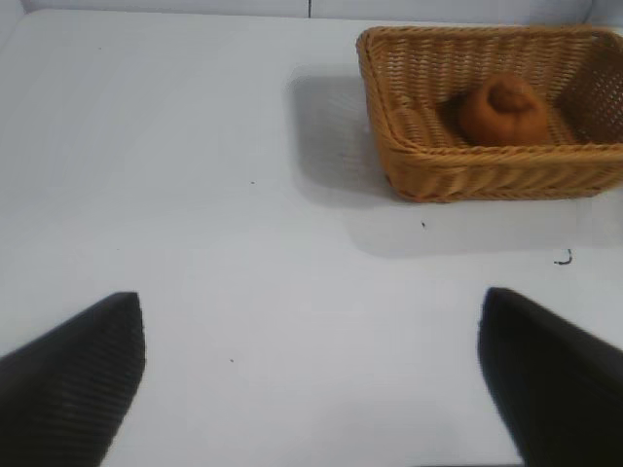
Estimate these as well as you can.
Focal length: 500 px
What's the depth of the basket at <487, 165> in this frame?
40.6 centimeters.
